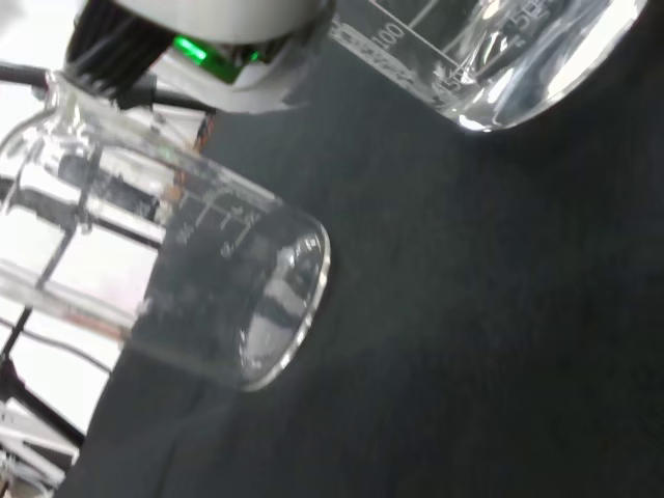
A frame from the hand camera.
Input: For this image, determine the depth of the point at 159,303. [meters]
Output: Depth: 0.186 m.
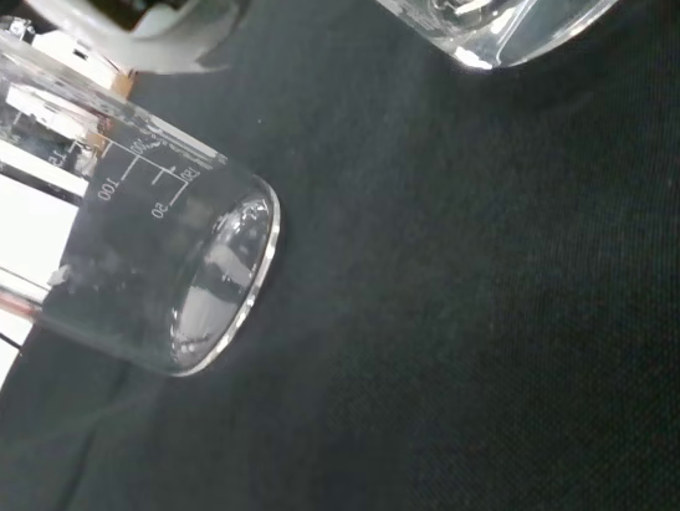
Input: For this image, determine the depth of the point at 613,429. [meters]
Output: Depth: 0.093 m.
